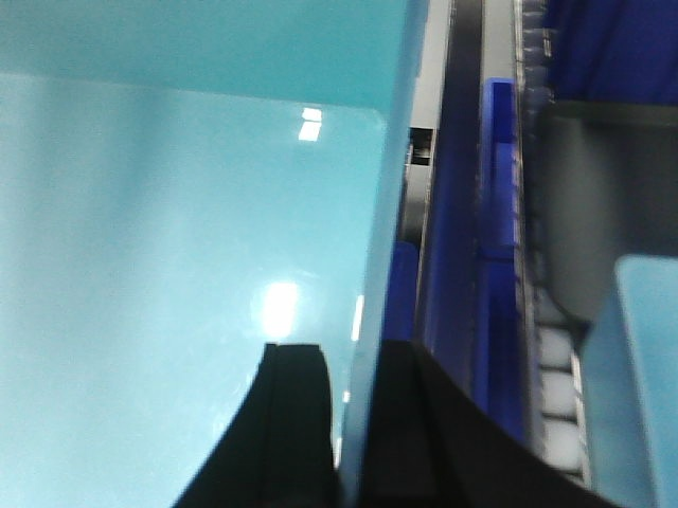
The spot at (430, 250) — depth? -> approx. 401 millimeters
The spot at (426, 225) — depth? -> approx. 415 millimeters
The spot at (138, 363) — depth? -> approx. 211 millimeters
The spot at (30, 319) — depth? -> approx. 212 millimeters
